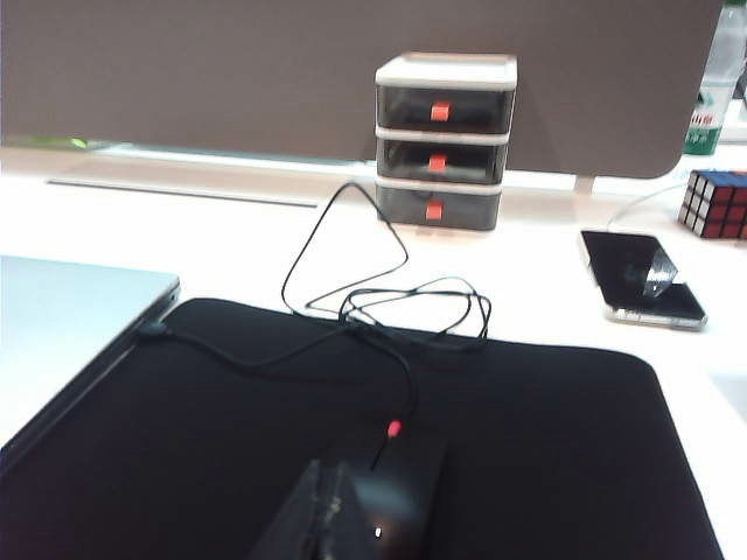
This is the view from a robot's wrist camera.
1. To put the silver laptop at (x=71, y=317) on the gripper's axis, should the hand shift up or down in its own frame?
Down
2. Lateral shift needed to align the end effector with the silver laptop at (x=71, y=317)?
Left by 0.217 meters
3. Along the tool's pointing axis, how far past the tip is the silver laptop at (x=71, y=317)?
0.244 meters
